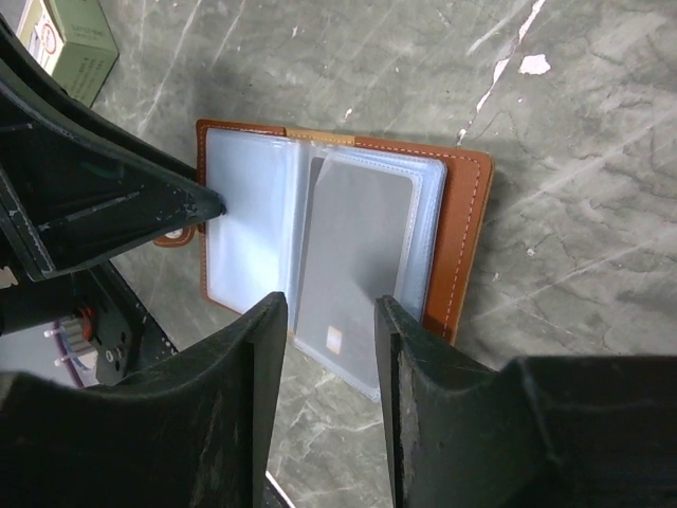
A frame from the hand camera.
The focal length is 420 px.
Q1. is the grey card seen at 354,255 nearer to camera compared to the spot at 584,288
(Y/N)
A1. N

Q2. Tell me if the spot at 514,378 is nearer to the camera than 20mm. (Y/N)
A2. N

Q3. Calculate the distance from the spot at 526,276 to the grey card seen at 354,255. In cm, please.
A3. 6.5cm

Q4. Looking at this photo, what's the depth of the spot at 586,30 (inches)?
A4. 4.8in

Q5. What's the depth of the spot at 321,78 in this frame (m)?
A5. 0.180m

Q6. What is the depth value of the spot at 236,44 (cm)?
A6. 20.7cm

